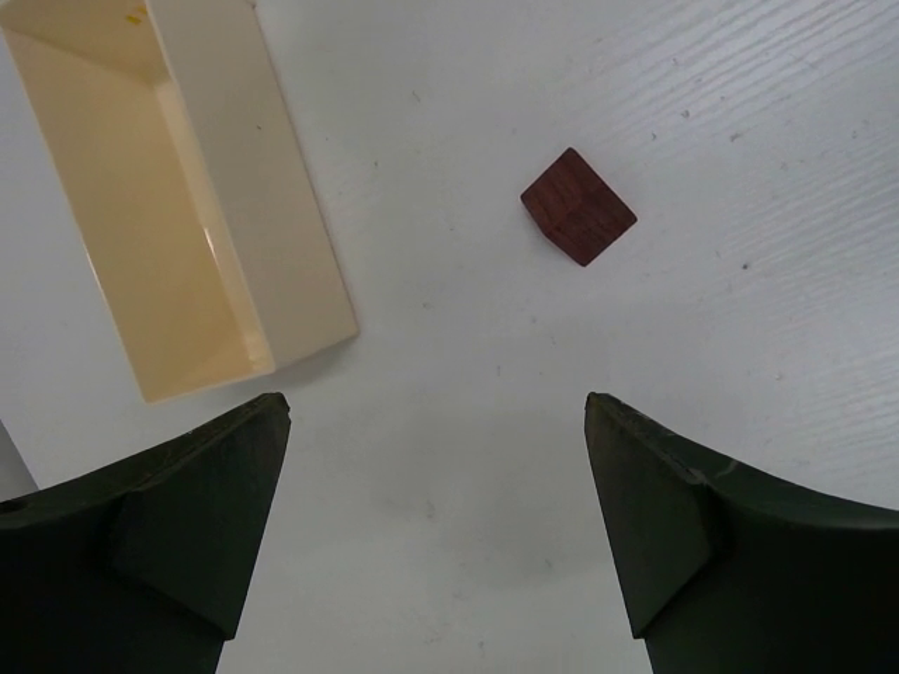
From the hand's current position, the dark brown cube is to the right.
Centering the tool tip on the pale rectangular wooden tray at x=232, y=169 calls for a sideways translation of 7.9 centimetres left.
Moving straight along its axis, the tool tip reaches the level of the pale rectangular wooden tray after 10.4 centimetres.
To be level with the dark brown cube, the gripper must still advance 9.2 centimetres.
